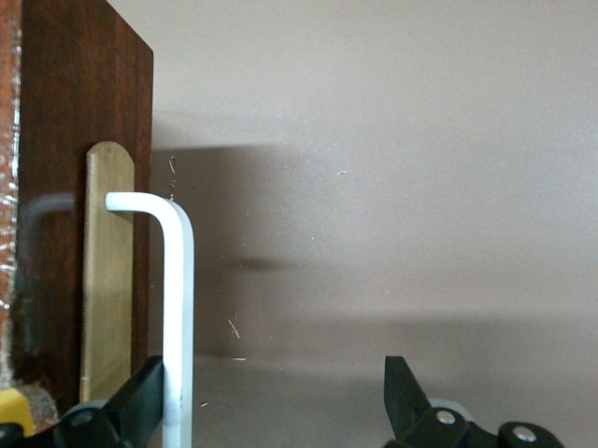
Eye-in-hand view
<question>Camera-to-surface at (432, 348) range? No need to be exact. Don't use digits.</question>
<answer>Two hundred sixty-four millimetres</answer>
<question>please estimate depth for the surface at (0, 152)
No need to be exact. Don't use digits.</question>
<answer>One hundred twenty-three millimetres</answer>
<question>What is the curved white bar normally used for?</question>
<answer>Gripping and pulling something open</answer>
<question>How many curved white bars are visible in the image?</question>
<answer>There is one curved white bar.</answer>
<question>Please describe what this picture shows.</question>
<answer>A curved white handle is mounted on a pale wooden strip fixed to a dark brown wooden object, in front of a plain greyish surface with small scraps on it, with black gripper parts at the bottom edge.</answer>
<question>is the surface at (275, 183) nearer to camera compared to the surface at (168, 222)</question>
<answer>No</answer>
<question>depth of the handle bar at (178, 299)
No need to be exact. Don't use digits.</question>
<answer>One hundred forty-three millimetres</answer>
